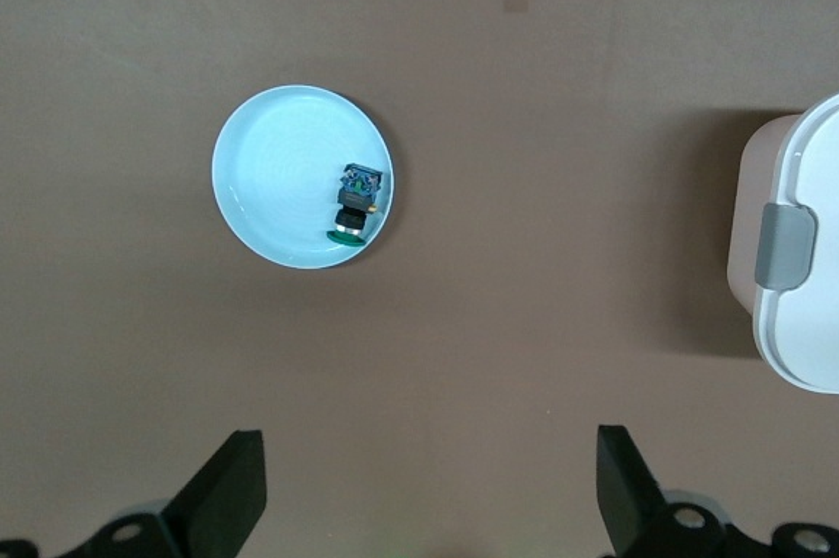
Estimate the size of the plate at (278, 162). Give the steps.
True span ≈ 18.7 cm
Edge pixels: (211, 178), (394, 178)
Span in pixels = 394 − 211 = 183 px
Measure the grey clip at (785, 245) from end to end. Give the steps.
True span ≈ 6.2 cm
Edge pixels: (780, 289), (791, 207)
Span in pixels = √((791 − 780)² + (289 − 207)²) = 83 px
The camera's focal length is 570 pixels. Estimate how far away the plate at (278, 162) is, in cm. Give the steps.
Distance from the camera = focal length × true span ÷ span in pixels = 570 × 18.7 ÷ 183 = 58.2 cm
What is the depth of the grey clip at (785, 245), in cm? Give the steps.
Distance from the camera = focal length × true span ÷ span in pixels = 570 × 6.2 ÷ 83 = 42.6 cm
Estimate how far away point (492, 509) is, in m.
0.647
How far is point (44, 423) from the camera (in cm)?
65.7
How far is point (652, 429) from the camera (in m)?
0.616
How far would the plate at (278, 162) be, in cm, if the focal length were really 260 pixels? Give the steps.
Distance from the camera = focal length × true span ÷ span in pixels = 260 × 18.7 ÷ 183 = 26.6 cm
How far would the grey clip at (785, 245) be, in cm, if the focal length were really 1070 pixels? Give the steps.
Distance from the camera = focal length × true span ÷ span in pixels = 1070 × 6.2 ÷ 83 = 79.9 cm
